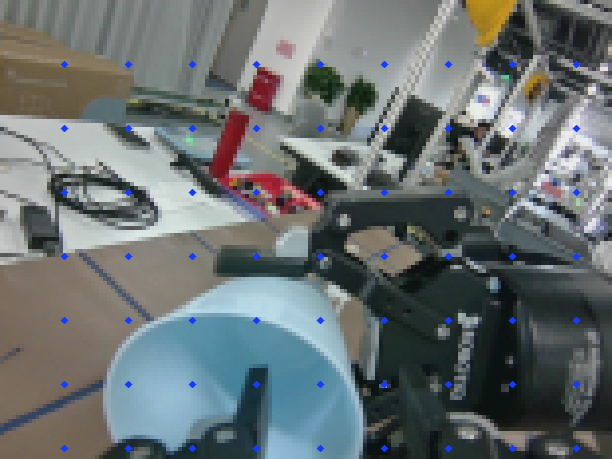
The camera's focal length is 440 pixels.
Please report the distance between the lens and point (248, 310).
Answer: 13.4 centimeters
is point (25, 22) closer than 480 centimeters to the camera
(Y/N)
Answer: Y
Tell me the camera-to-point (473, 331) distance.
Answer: 19.0 centimeters
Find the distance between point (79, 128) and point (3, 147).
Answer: 29.2 centimeters
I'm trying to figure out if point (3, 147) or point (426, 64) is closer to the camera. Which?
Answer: point (3, 147)
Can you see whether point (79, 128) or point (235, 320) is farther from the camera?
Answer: point (79, 128)
